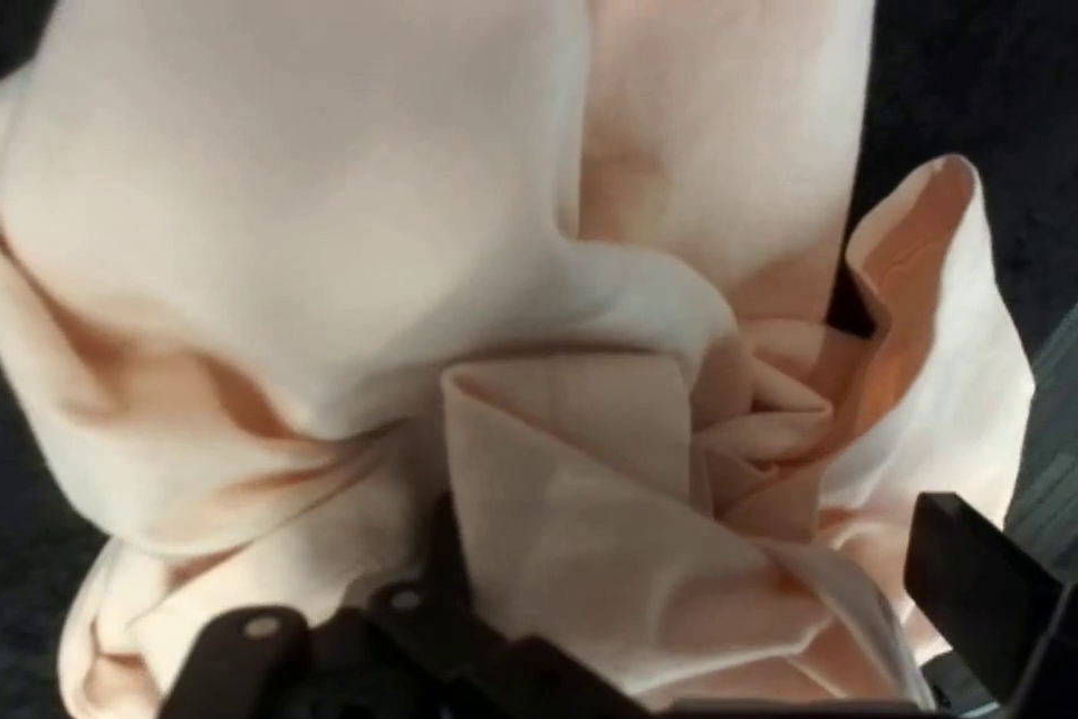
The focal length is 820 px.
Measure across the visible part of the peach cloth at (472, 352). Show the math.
Physical size ≈ 19.3 cm
Endpoints: (8, 376), (1015, 326)
Size in the image = √((1015 − 8)² + (376 − 326)²) = 1008 px
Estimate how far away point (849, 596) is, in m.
0.152
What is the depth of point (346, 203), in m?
0.120
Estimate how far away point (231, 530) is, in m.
0.141
